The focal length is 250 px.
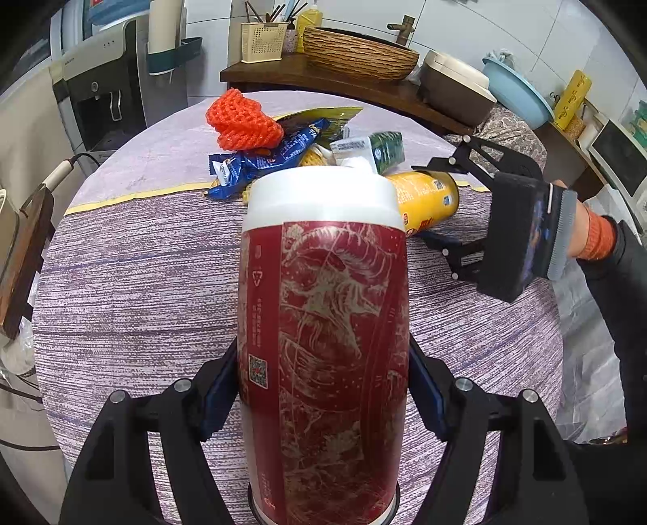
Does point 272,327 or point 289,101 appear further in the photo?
point 289,101

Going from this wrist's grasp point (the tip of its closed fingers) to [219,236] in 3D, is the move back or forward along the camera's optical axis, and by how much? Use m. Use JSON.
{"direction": "forward", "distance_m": 0.088}

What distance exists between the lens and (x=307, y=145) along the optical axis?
22.9 cm

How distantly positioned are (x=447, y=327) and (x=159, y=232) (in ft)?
0.985

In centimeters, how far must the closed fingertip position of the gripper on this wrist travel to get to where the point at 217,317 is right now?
9.8

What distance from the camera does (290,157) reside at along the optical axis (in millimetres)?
222

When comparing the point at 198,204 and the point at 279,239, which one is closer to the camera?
the point at 279,239

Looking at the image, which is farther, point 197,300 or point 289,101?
point 289,101

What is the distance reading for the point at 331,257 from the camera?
0.070 m

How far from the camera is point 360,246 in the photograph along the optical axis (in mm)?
72

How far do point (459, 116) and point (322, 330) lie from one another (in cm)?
77.7

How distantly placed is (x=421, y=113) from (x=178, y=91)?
29.97 inches

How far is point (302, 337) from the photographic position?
6.9 cm

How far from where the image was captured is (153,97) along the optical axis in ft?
1.421

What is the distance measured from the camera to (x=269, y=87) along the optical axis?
22.41 inches

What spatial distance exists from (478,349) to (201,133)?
1.481 ft

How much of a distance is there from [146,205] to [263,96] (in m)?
0.323

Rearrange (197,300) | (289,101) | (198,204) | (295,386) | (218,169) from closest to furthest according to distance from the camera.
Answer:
(295,386) < (197,300) < (218,169) < (198,204) < (289,101)

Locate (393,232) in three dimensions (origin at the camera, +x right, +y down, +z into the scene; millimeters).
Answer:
(23, -13, 78)

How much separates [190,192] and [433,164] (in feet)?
0.845

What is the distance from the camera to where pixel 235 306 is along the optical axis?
190 millimetres

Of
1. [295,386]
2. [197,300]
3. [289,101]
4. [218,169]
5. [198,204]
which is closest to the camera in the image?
[295,386]

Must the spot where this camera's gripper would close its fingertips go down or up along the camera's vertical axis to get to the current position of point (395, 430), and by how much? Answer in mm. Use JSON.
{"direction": "down", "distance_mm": 23}

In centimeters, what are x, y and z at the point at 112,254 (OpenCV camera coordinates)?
(-21.4, -1.7, 18.2)

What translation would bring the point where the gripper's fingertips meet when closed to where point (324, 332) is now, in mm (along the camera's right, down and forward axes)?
(0, -17, -62)

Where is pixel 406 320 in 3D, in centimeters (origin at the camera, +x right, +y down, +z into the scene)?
(2.8, 1.7, 8.2)

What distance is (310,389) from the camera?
2.64 inches
